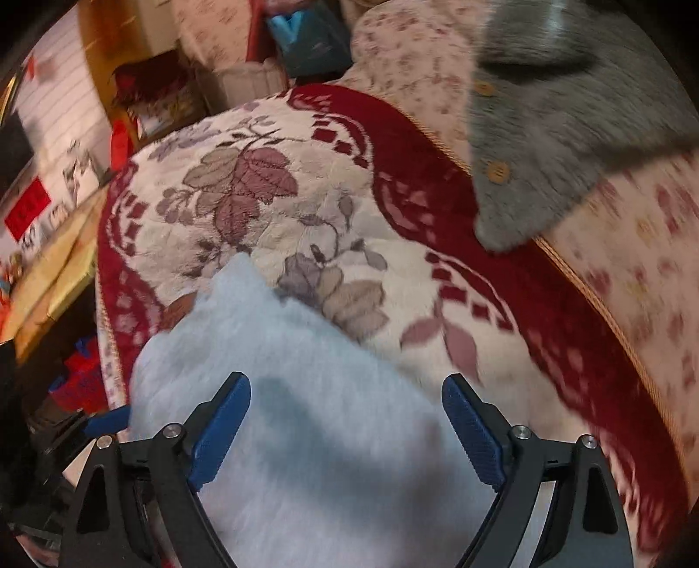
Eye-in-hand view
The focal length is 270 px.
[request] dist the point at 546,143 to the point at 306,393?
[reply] about 30.3 centimetres
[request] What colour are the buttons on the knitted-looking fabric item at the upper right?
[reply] Light brown
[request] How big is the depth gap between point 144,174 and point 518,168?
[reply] about 7.6 centimetres
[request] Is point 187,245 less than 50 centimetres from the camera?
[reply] yes
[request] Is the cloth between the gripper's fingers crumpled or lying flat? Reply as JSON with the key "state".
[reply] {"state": "crumpled"}
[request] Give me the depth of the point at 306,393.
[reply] about 12.3 centimetres
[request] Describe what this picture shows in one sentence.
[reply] A black gripper with blue pads is in front of a crumpled light blue cloth on a floral cover with dark red bands, with a grey buttoned fabric item lying nearby.
